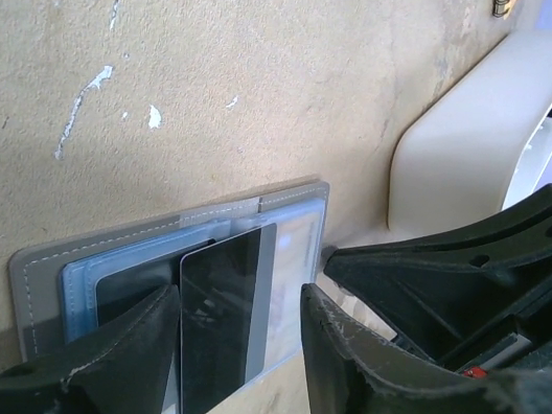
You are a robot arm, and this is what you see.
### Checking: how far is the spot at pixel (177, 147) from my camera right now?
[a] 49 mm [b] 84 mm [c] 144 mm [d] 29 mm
[c]

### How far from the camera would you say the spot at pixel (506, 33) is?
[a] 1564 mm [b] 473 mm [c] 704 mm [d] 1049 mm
[b]

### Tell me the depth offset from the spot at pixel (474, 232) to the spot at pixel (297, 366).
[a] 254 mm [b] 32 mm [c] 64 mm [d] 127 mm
[c]

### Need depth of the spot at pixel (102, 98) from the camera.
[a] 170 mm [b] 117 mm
[b]

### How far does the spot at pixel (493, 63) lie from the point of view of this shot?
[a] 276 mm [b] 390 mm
[b]

